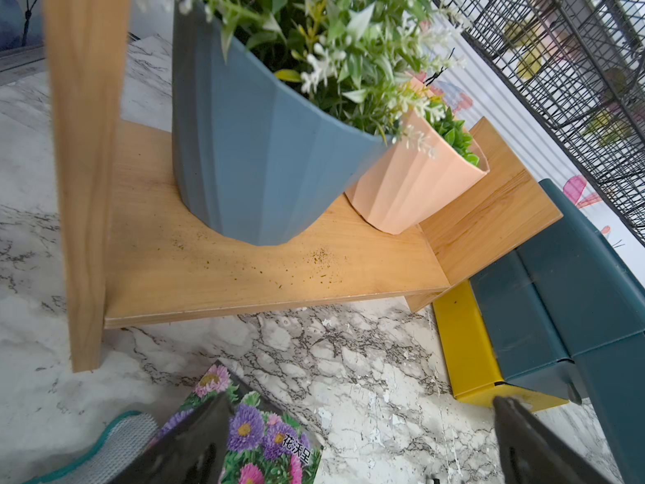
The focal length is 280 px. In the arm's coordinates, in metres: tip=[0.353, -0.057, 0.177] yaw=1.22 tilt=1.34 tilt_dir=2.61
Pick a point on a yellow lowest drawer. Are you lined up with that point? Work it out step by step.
Yellow lowest drawer: at (473, 365)
Going straight down, the gripper lands at: (225, 481)
Gap right in the picture ≈ 0.257 m
Gap up in the picture ≈ 0.130 m
Picture right, in the arm's axes = (cos(yaw), sin(yaw)) = (cos(1.22), sin(1.22)) = (0.344, 0.939)
Picture up, in the arm's axes = (-sin(yaw), cos(yaw)) = (-0.939, 0.344)
Move = gap right · picture right + gap up · picture up = 0.257 · (0.344, 0.939) + 0.130 · (-0.939, 0.344) = (-0.034, 0.286) m
New position = tip + move = (0.353, -0.057) + (-0.034, 0.286) = (0.319, 0.229) m
Length of the move = √((-0.034)² + 0.286²) = 0.288 m
Lined up (within 0.02 m)? 0.288 ≥ 0.02, so no
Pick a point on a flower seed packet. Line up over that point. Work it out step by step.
Flower seed packet: at (271, 461)
Going straight down, the gripper lands at: (225, 481)
Gap right in the picture ≈ 0.029 m
Gap up in the picture ≈ 0.014 m
Picture right, in the arm's axes = (cos(yaw), sin(yaw)) = (cos(1.22), sin(1.22)) = (0.344, 0.939)
Picture up, in the arm's axes = (-sin(yaw), cos(yaw)) = (-0.939, 0.344)
Move = gap right · picture right + gap up · picture up = 0.029 · (0.344, 0.939) + 0.014 · (-0.939, 0.344) = (-0.003, 0.032) m
New position = tip + move = (0.353, -0.057) + (-0.003, 0.032) = (0.350, -0.025) m
Length of the move = √((-0.003)² + 0.032²) = 0.032 m
Lined up before moving (within 0.02 m)? 0.032 ≥ 0.02, so no
